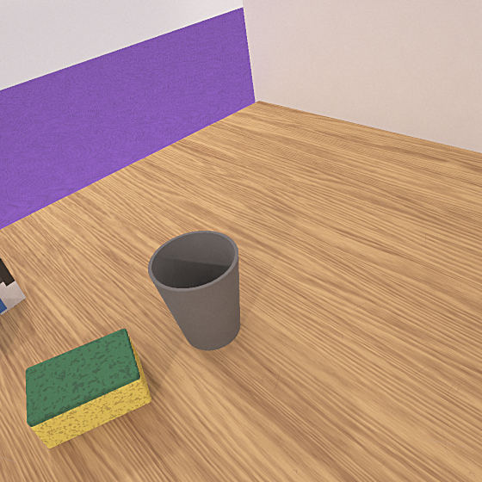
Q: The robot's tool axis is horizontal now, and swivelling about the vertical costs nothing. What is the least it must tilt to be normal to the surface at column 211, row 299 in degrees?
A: 7
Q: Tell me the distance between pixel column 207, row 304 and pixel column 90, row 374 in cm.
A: 10.7
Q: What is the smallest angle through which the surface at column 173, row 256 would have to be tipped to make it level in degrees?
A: 82
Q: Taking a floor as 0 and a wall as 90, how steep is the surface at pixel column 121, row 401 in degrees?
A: 90
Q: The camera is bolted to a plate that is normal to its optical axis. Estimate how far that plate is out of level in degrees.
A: 52
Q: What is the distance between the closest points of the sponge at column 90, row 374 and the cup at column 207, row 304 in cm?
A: 4.0
